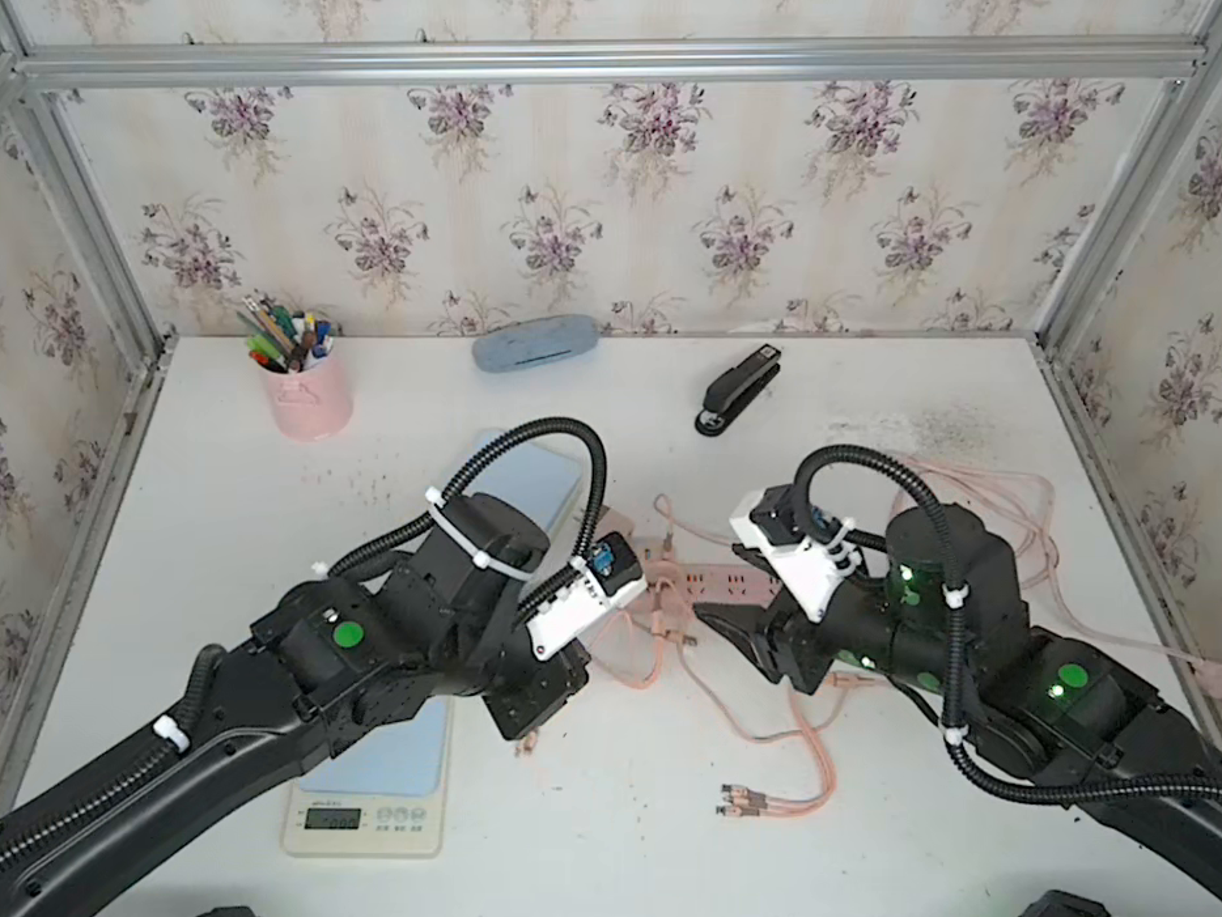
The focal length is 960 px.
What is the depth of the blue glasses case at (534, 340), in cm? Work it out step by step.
Edges: (471, 354), (598, 327)
Real span ≈ 16.2 cm
Span in pixels = sqrt((598 - 471)^2 + (354 - 327)^2) = 130 px
Distance = focal length * real span / span in pixels = 960 * 16.2 / 130 = 119.6 cm
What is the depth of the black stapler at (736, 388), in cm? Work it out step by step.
Edges: (693, 427), (780, 348)
Real span ≈ 14.9 cm
Span in pixels = sqrt((780 - 693)^2 + (427 - 348)^2) = 118 px
Distance = focal length * real span / span in pixels = 960 * 14.9 / 118 = 121.2 cm
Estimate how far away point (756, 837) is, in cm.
83.8
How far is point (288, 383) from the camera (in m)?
1.041
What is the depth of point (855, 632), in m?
0.628
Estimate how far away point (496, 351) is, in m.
1.174
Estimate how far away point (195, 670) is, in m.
0.473
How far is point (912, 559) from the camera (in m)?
0.554
